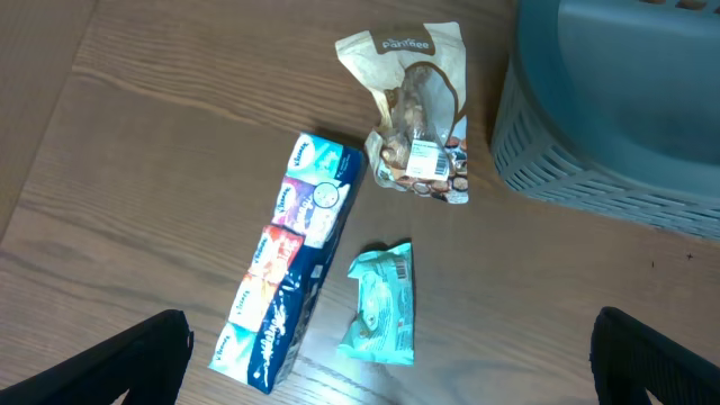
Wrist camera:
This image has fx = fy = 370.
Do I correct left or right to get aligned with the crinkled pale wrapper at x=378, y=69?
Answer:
Should be right.
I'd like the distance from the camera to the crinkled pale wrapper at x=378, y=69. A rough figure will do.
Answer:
It's roughly 406 mm from the lens.
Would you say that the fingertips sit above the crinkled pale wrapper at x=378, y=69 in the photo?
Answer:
No.
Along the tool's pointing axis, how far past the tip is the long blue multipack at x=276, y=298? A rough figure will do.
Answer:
About 216 mm, forward only.
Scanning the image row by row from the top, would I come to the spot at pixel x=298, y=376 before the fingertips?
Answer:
No.
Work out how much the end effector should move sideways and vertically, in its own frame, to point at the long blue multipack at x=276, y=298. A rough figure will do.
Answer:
The gripper should go 87 mm left and 176 mm down.
